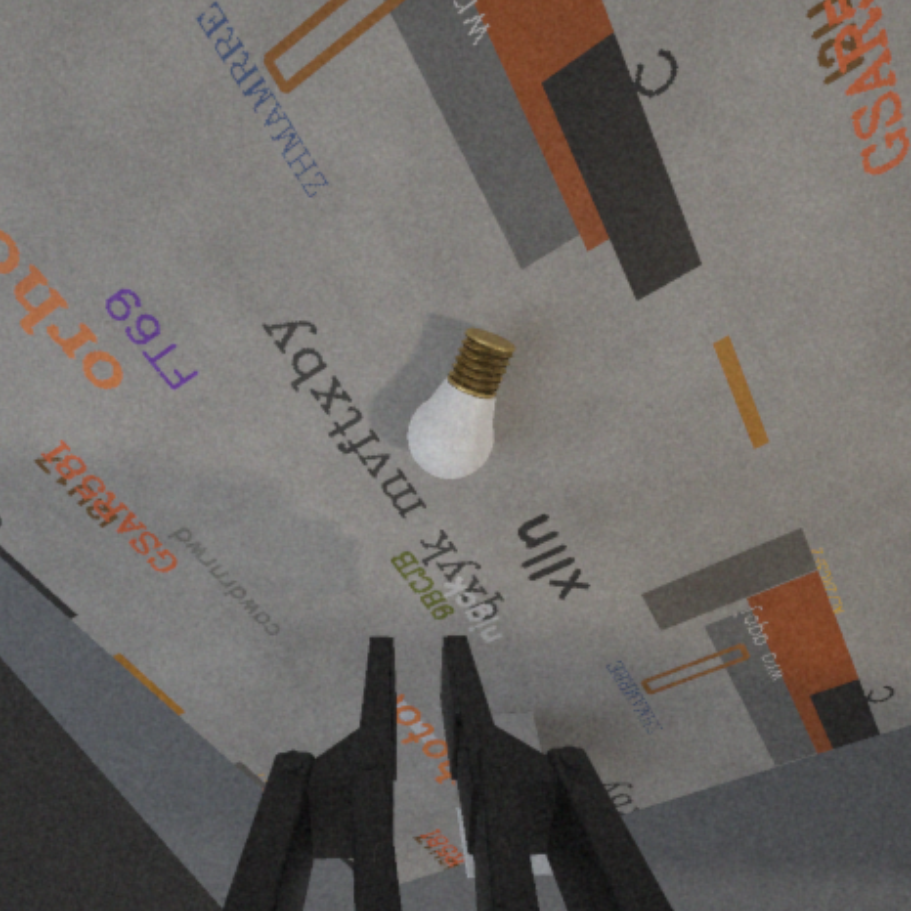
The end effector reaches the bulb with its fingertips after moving 11 mm right, 67 mm up and 18 mm forward.
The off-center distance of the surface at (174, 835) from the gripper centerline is 107 mm left.
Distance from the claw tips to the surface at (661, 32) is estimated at 161 mm.
